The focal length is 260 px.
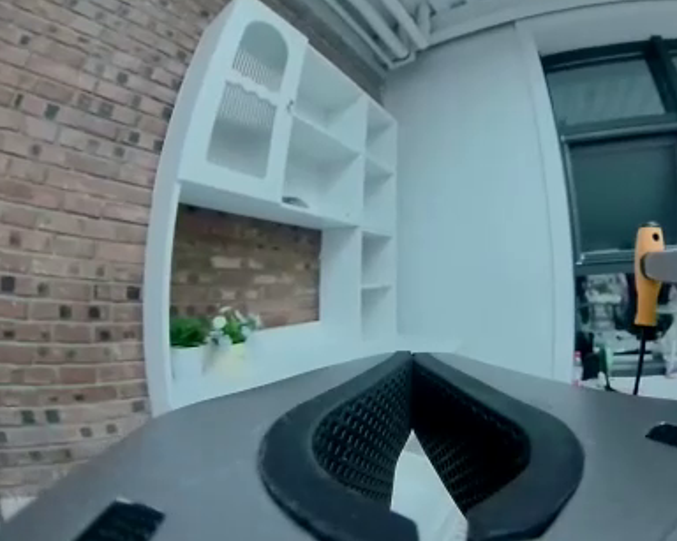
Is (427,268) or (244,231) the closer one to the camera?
(244,231)

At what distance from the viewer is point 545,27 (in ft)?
3.022

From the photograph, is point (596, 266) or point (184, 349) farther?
point (596, 266)

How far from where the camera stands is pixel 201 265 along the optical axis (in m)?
0.944

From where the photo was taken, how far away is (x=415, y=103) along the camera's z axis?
1.544 metres

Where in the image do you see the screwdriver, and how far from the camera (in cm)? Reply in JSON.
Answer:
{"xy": [647, 274], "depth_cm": 13.1}

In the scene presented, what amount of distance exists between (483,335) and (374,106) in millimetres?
1333

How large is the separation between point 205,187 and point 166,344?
378mm

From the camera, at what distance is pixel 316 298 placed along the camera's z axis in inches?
53.46

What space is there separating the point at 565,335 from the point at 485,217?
2.452ft

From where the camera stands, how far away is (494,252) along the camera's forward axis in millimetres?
1236

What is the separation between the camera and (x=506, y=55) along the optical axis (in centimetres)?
111.8

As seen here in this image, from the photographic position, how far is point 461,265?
1.352 meters

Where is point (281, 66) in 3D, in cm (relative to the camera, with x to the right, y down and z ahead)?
(-22.9, -67.3, 75.7)

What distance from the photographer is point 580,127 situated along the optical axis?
1031 millimetres

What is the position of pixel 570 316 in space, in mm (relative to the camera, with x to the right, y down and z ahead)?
(1095, 275, 999)

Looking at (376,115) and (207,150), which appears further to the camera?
(376,115)

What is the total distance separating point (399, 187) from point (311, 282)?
82.3 centimetres
